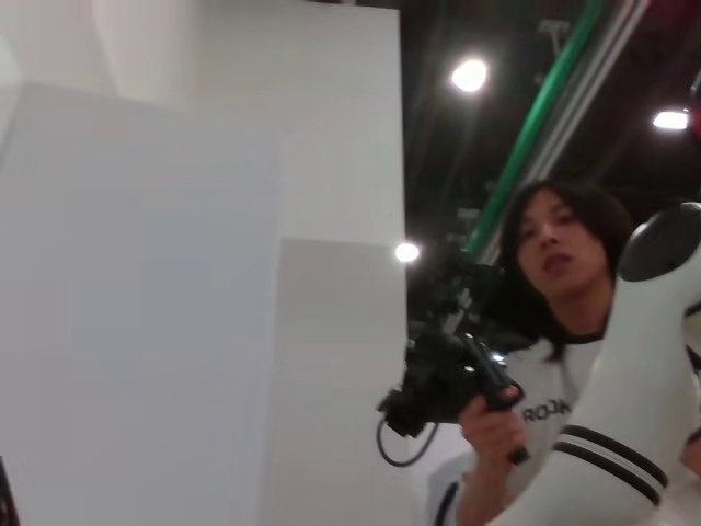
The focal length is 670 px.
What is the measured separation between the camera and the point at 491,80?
3.737m

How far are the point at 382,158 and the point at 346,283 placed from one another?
47.8cm

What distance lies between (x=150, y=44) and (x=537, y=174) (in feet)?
8.002

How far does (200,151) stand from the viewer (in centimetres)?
98.7

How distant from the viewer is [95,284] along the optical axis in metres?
0.850

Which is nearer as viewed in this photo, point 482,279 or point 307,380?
point 482,279

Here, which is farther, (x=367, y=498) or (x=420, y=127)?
(x=420, y=127)

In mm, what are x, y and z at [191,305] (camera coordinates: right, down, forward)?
(-195, 50, 858)

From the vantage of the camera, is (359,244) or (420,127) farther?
(420,127)

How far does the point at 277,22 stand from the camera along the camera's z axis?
2473mm

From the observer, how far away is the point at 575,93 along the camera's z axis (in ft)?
10.403

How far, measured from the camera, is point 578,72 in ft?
10.336

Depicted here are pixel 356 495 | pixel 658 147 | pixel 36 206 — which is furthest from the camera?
pixel 658 147

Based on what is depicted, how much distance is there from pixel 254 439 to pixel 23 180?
1.560 feet

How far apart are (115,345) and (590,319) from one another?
82.4 centimetres

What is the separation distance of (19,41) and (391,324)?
1208mm

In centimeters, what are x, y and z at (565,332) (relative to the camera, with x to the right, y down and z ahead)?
(41.8, 12.5, 126.0)

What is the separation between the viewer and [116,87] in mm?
1529

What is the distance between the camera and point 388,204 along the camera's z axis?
83.02 inches

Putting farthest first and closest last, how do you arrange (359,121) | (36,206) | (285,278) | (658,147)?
(658,147), (359,121), (285,278), (36,206)

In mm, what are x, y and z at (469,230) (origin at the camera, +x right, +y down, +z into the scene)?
(952, -269, 5037)

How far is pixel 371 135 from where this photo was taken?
7.352 feet

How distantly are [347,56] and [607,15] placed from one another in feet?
4.083
